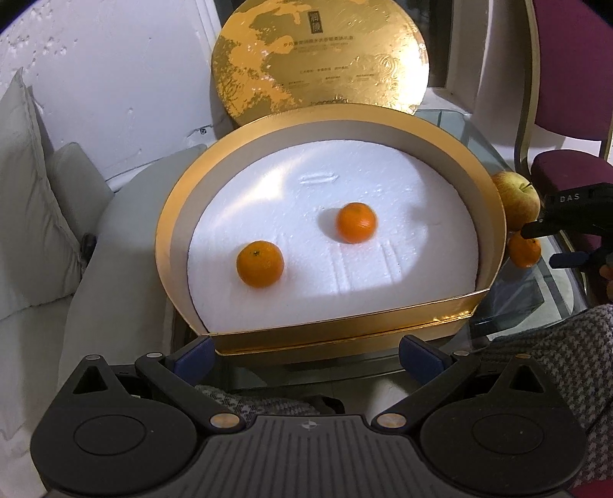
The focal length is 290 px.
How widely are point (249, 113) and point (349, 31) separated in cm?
21.5

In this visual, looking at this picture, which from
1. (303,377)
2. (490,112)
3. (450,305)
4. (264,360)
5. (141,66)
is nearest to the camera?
(450,305)

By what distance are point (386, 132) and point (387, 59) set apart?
14.5cm

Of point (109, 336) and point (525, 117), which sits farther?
point (525, 117)

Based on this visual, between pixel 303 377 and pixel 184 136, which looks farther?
pixel 184 136

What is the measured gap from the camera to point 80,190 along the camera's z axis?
43.1cm

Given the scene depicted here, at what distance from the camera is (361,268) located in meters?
0.28

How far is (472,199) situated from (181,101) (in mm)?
508

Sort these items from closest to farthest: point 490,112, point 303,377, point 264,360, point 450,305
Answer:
point 450,305, point 264,360, point 303,377, point 490,112

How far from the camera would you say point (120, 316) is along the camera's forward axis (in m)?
0.30

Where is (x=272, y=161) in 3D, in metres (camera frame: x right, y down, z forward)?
(-0.051, -0.149, 0.373)

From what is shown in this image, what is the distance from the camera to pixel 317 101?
385 mm

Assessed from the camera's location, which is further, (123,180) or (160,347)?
(123,180)

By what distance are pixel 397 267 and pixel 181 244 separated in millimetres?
239

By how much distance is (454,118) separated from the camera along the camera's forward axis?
1.649 ft

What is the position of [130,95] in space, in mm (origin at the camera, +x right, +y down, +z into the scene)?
(-348, -336, 393)

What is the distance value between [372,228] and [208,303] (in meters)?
0.19

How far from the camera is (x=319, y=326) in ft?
0.64

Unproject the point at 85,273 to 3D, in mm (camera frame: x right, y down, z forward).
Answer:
(-360, 7, 353)

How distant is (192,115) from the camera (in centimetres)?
44.9

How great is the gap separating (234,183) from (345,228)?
0.572ft

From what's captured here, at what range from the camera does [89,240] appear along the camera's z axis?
384 mm

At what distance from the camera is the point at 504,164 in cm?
43.1
